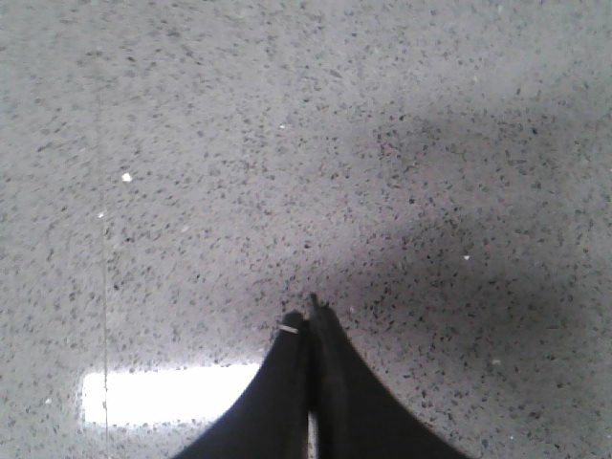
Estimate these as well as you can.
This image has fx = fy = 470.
> How far into the scene is the spot at pixel x=298, y=72, counting from the camera (inches)? No need to be exact.
10 in.
> I want to know how far the spot at pixel x=76, y=14 is from the spot at pixel x=17, y=272. (Unit: inches) No need to be exact.
5 in.
> depth of the spot at pixel x=76, y=14
(Unit: inches) No need to be exact.
10 in.
> Give me the depth of the spot at pixel x=322, y=147. (Unit: inches) No need to be exact.
9 in.
> How far back from the lens is the spot at pixel x=557, y=189 (inches)? No need to be exact.
9 in.
> Looking at this photo, what's the depth of the spot at pixel x=237, y=305 (inches)? No need to be exact.
9 in.
> what depth is the spot at pixel x=313, y=201 at
(Unit: inches) No need to be exact.
9 in.
